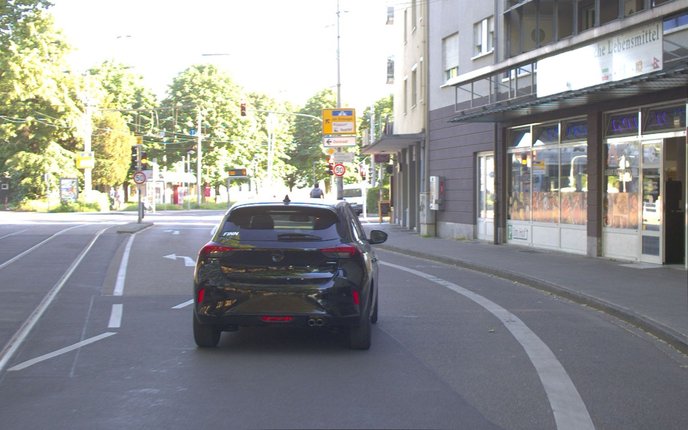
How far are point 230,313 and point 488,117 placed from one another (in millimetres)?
19346

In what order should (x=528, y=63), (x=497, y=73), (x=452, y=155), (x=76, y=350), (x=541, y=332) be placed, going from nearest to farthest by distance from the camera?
(x=76, y=350) → (x=541, y=332) → (x=528, y=63) → (x=497, y=73) → (x=452, y=155)

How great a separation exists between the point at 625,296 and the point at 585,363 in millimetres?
6462

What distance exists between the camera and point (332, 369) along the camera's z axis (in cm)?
1065

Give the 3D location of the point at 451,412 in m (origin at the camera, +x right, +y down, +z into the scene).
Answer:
(0.78, 1.42, 8.73)

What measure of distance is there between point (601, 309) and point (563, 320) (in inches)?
77.5

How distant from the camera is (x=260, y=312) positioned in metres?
10.8

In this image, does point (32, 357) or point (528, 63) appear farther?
point (528, 63)

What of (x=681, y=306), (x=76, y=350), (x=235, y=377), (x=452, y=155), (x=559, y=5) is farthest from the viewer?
(x=452, y=155)

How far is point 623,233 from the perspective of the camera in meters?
24.7

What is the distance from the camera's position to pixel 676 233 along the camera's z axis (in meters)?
22.3

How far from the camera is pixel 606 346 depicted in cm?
1253

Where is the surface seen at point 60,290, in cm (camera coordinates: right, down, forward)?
(-436, 123, 1901)

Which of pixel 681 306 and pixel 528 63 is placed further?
pixel 528 63

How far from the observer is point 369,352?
11.1 metres

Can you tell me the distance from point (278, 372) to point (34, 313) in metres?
5.93

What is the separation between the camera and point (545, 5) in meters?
31.5

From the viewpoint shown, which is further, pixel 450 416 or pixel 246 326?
pixel 246 326

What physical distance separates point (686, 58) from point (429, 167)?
70.8ft

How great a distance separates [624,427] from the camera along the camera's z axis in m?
8.31

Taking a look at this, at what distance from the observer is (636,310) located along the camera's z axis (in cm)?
1557

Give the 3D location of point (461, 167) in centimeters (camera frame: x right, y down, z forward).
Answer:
(359, -129, 3674)

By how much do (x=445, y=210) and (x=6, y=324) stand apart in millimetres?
25139
